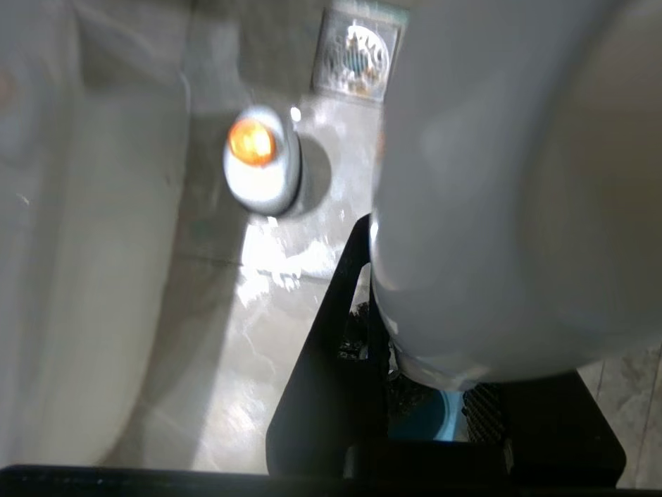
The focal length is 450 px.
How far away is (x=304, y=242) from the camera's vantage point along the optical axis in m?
0.596

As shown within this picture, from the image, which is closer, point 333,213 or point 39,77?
point 39,77

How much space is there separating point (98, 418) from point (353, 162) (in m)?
0.439

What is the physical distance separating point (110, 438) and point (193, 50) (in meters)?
0.493

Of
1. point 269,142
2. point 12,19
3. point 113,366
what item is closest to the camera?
point 12,19

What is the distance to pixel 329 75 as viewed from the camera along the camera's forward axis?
1.937 feet

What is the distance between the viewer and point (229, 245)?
1.955 ft

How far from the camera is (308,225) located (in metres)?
0.596

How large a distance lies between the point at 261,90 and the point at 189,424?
434 millimetres

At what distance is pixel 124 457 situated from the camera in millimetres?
599

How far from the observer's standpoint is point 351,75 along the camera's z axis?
591 mm

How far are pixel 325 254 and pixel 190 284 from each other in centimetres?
17.3

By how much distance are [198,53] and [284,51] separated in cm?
10.5

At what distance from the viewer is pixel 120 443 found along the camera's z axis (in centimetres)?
60.0

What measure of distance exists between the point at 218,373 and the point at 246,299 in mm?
102

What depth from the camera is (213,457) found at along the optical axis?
602 millimetres

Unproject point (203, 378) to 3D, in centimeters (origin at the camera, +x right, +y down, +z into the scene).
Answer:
(-16.1, 16.6, 59.9)

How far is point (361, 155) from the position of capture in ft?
1.949

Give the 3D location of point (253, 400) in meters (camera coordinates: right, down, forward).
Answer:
(-0.098, 0.196, 0.600)

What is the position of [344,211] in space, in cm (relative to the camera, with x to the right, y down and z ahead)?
(1.8, -4.8, 59.6)

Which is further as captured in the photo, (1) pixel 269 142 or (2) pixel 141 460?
(2) pixel 141 460

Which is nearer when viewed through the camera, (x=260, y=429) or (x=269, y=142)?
(x=269, y=142)

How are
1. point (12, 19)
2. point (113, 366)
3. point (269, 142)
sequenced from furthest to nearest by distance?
point (113, 366), point (269, 142), point (12, 19)
